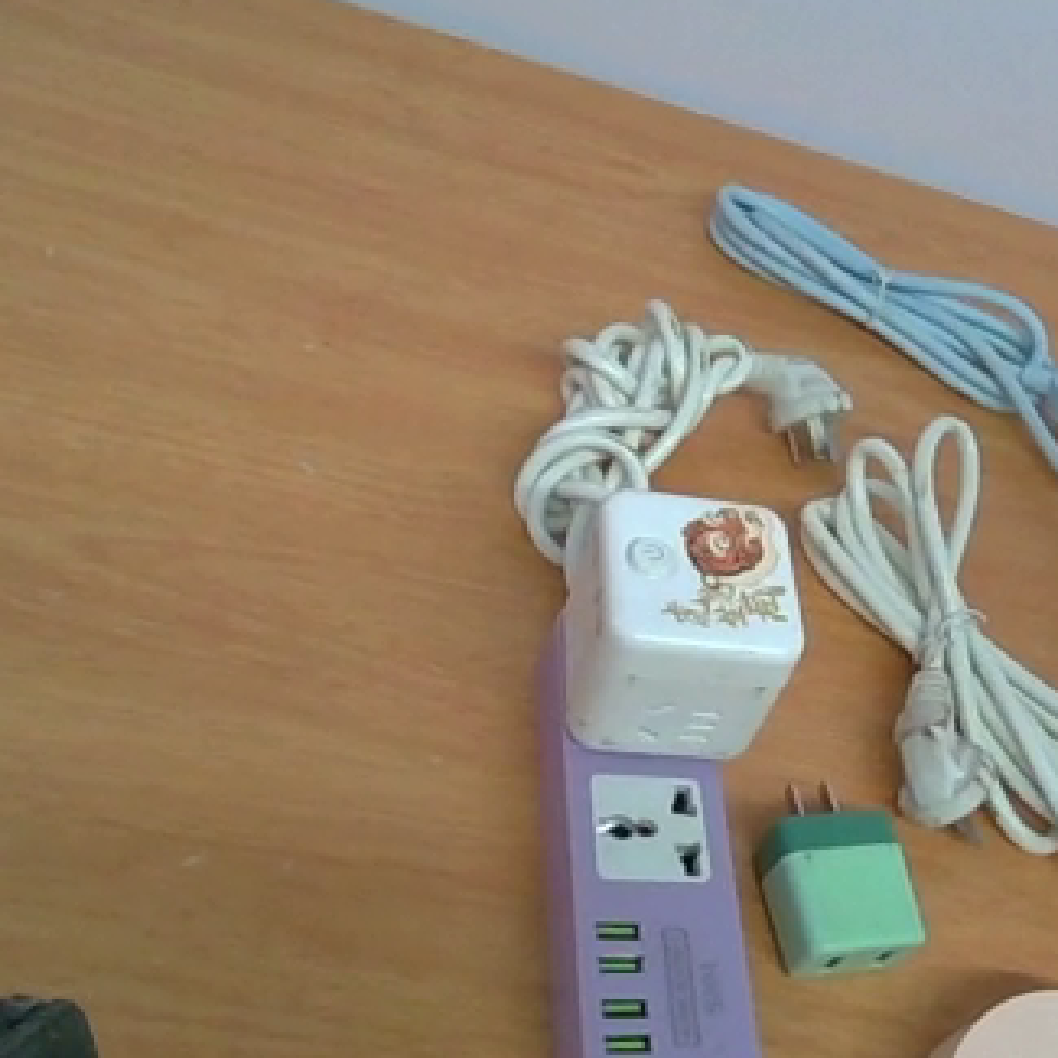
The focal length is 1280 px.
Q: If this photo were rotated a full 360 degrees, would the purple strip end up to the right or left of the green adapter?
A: left
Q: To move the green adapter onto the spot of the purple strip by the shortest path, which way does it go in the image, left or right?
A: left
